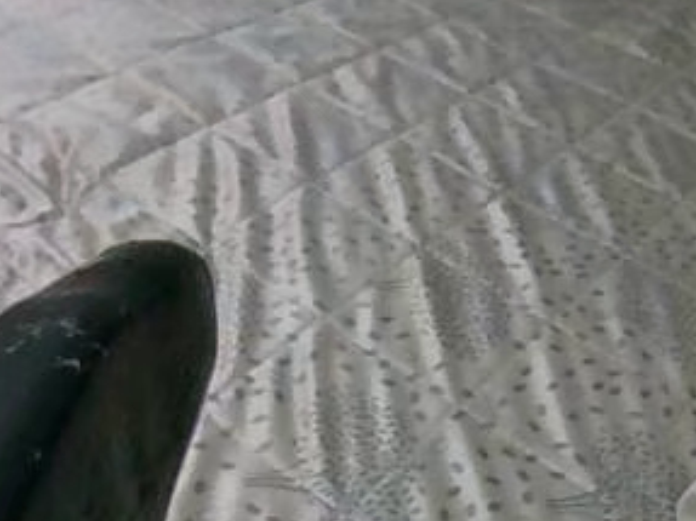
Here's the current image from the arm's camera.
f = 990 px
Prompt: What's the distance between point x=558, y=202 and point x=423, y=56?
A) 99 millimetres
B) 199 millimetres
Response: B)

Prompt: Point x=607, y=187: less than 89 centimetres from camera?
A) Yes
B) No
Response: A)

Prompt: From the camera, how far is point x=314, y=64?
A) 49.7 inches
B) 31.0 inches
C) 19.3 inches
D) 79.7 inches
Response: B)

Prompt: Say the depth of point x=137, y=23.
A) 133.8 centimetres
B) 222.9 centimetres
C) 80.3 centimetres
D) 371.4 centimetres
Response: C)

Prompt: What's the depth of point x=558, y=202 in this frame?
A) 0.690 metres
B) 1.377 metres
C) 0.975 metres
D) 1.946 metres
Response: A)

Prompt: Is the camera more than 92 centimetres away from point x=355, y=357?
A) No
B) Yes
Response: A)

